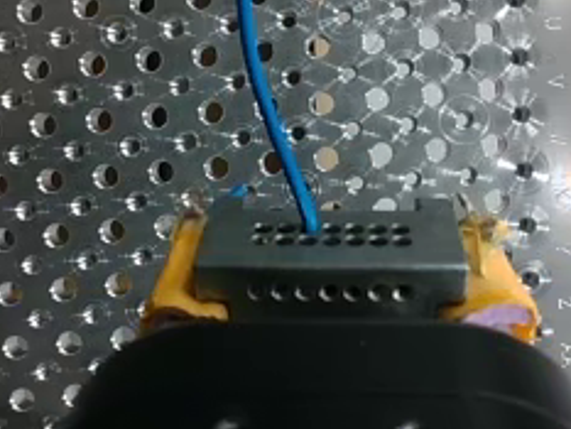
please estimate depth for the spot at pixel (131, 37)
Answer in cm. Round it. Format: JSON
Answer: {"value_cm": 27}
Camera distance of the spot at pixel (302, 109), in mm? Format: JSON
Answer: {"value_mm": 264}
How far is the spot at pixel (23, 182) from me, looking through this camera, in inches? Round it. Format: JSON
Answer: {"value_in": 11}
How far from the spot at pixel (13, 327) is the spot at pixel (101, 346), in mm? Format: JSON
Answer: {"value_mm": 33}
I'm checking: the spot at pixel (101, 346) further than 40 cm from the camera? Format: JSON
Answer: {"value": false}
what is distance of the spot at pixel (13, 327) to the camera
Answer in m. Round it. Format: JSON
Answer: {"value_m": 0.28}
